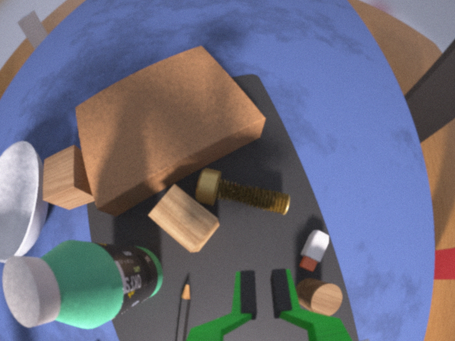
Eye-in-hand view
The pencil located at (182, 320) lies to the gripper's left.
The Euclidean distance from the gripper fingertips to the point at (195, 114) is 147 millimetres.
Relative to the jaws, the side-to-side position of the cylinder located at (319, 296) is 49 millimetres to the right.
To center on the block located at (66, 179), the arm must translate left.
Relative to the end effector, the bottle located at (79, 283) falls on the left.
To be level with the bolt located at (239, 193), the gripper must still advance 81 millimetres.
